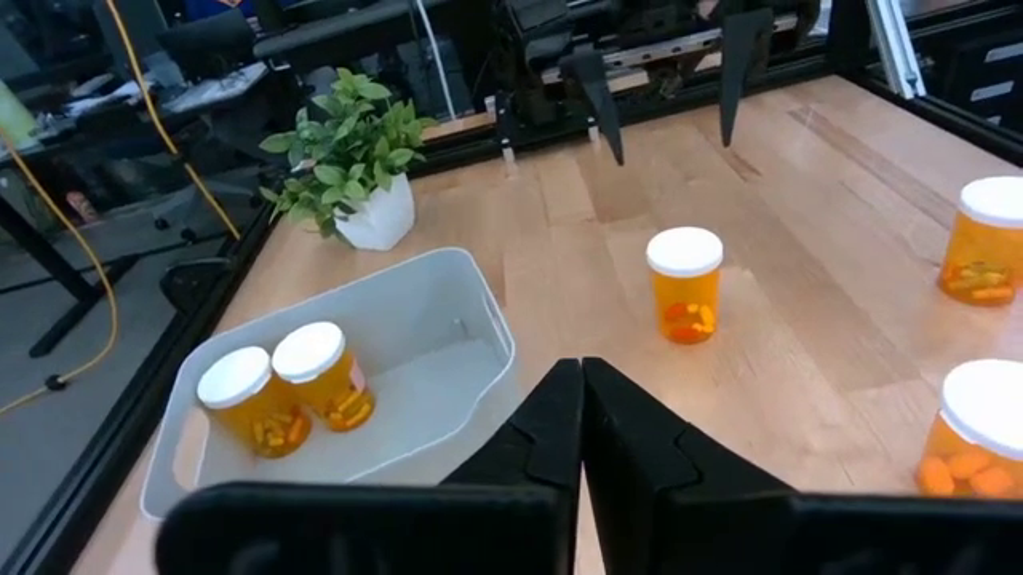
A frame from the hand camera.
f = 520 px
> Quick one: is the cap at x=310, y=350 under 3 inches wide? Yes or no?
yes
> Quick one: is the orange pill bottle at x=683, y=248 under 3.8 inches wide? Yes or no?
yes
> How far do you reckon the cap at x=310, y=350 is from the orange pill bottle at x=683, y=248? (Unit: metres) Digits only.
0.244
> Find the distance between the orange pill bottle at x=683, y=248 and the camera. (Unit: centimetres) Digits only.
32.2
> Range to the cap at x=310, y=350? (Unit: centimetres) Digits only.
32.9
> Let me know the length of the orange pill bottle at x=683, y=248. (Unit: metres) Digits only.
0.075
